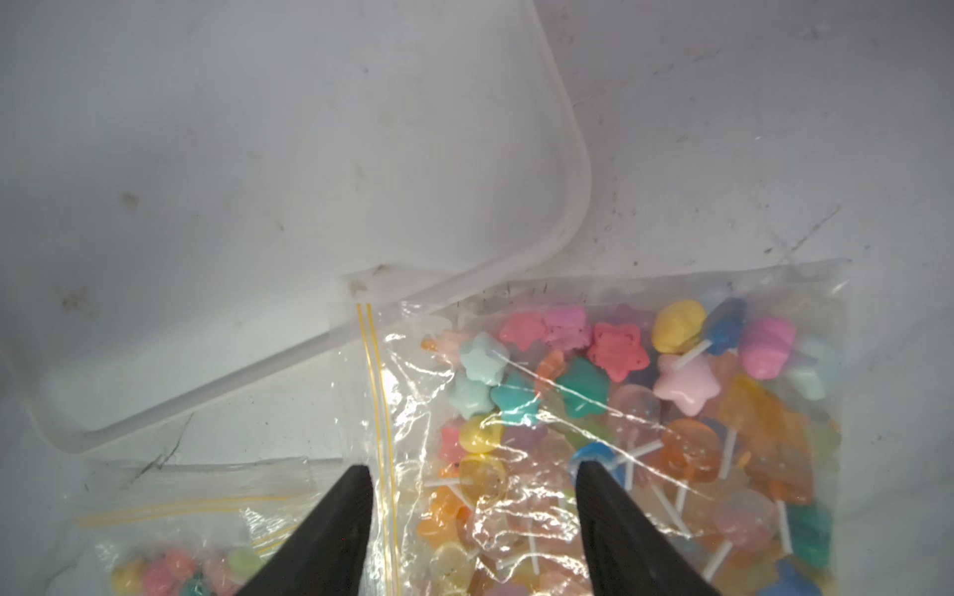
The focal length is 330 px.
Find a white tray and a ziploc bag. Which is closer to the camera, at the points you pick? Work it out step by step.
White tray: at (240, 152), depth ≈ 18.1 cm
Ziploc bag: at (677, 379), depth ≈ 14.1 cm
Compare the depths: 14.1 < 18.1
Closer: ziploc bag
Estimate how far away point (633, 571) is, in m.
0.065
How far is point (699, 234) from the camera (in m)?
0.147
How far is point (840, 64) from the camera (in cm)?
13.0
